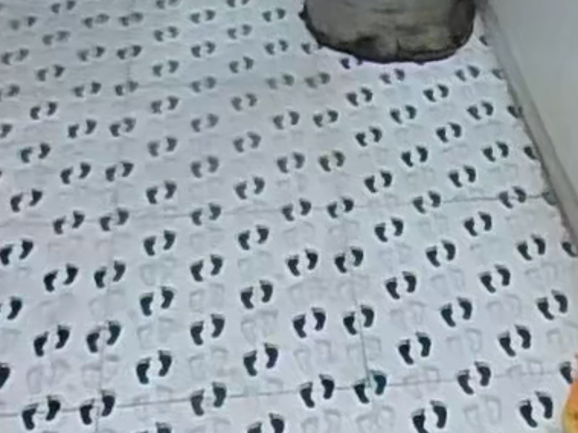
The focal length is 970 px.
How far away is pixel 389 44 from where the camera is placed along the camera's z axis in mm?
1543

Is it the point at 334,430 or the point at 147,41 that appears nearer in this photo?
the point at 334,430

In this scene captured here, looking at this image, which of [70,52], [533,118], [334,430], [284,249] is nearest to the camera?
[334,430]

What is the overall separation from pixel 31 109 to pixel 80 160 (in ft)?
0.508

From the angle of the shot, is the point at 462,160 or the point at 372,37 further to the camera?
the point at 372,37

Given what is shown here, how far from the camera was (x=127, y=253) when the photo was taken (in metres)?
1.273

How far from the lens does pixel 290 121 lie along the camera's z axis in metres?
1.472

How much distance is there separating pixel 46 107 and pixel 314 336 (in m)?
0.602

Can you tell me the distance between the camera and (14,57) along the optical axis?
1.585 metres

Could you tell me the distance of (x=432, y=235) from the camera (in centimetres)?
128.3

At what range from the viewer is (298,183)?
1.369m

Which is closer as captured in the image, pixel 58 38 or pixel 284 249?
pixel 284 249

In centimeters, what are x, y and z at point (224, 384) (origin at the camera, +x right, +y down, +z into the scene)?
(-7.1, 19.1, 111.7)

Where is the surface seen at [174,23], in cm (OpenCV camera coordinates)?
(-19.5, -33.1, 167.2)

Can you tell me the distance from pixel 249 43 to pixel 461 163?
45.1cm

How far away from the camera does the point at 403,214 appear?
51.66 inches

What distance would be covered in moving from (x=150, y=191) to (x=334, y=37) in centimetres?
42.0

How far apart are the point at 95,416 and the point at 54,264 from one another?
0.243 metres

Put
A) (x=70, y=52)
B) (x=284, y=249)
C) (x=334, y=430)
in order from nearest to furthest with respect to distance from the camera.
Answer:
(x=334, y=430), (x=284, y=249), (x=70, y=52)

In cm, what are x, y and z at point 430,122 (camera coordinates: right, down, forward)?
(21.6, -14.3, 146.2)

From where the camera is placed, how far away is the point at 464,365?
113.3 cm

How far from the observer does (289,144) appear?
1.434 meters

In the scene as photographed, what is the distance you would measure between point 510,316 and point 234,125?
1.721 ft
